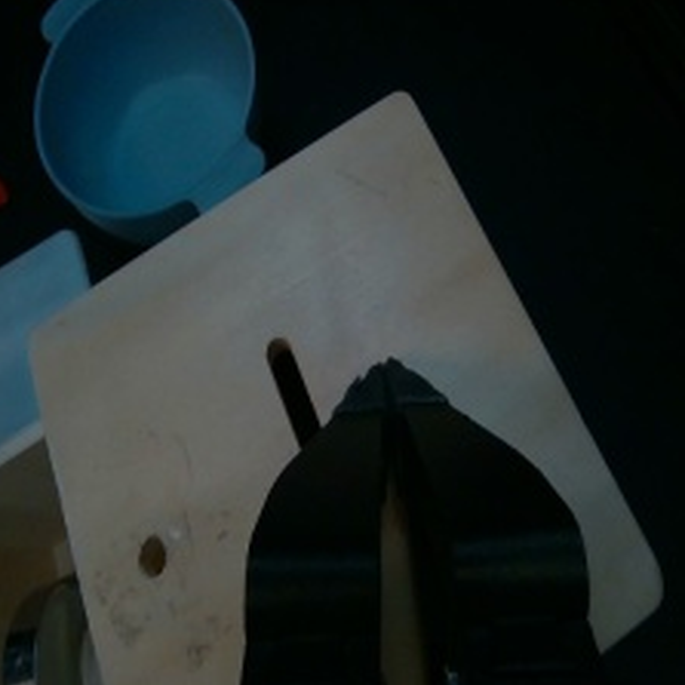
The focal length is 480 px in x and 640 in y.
Prompt: Could you tell me how far apart the spot at (213,407) and the spot at (554,557) really are?
Response: 3.6 inches.

Prompt: Find the depth of the spot at (554,557).
Response: 2.7 inches.

Prompt: How far back from the spot at (345,520) is the spot at (198,450) along the optical axis?
Response: 2.0 inches.

Prompt: Please report the distance between the lens and the spot at (130,489).
Response: 5.0 inches.

